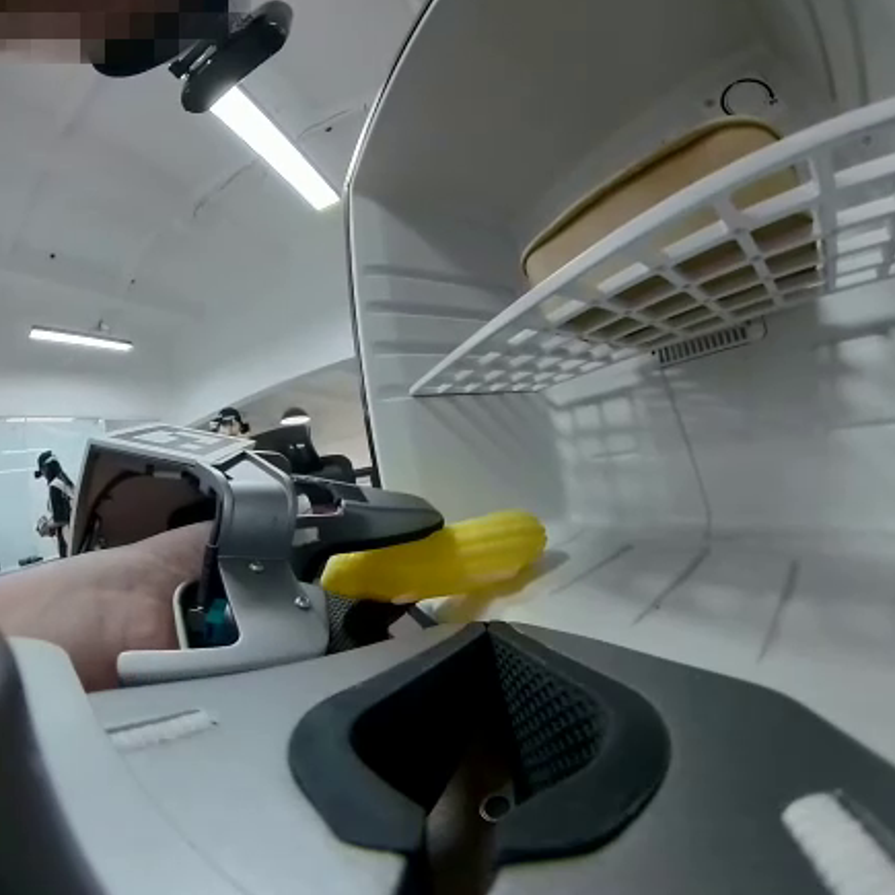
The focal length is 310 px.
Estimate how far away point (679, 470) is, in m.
0.250
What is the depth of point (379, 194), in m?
0.256
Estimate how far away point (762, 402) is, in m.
0.187
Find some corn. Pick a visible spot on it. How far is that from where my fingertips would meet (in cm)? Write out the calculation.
Where the fingertips would meet: pixel (469, 612), depth ≈ 10.7 cm
Corn: pixel (480, 552), depth ≈ 19.7 cm
Ahead = object depth − fingertip depth = 19.7 − 10.7 = 9.0 cm
Right of the fingertips ≈ 0.2 cm
Down from the fingertips ≈ 0.2 cm
Total distance = √(ahead² + right² + down²) = √(9.0² + 0.2² + 0.2²) = 9.0 cm
